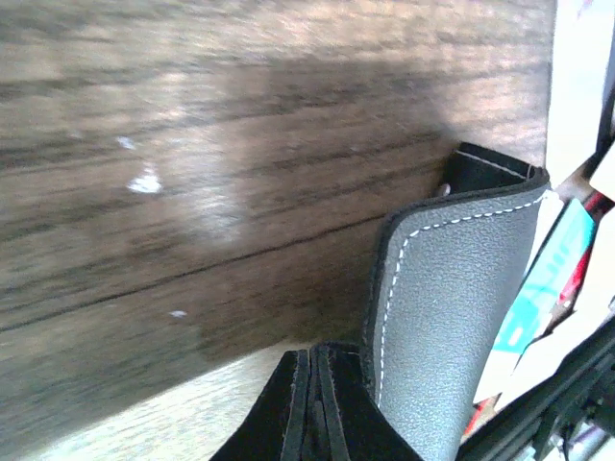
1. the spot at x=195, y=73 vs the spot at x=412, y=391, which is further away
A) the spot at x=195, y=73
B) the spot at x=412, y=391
B
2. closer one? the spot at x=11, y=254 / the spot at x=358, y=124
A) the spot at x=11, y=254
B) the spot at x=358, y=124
A
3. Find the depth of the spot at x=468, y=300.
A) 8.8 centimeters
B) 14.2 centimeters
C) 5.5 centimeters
A
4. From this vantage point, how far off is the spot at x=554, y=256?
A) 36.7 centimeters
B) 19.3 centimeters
B
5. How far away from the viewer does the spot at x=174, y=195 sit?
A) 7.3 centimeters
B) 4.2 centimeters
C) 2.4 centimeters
A
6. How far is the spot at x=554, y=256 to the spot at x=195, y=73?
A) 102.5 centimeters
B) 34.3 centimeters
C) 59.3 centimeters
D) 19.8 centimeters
D
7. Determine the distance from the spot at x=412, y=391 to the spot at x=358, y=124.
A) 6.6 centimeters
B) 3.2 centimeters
A
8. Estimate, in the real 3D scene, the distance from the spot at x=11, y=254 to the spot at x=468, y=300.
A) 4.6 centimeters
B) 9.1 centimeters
B
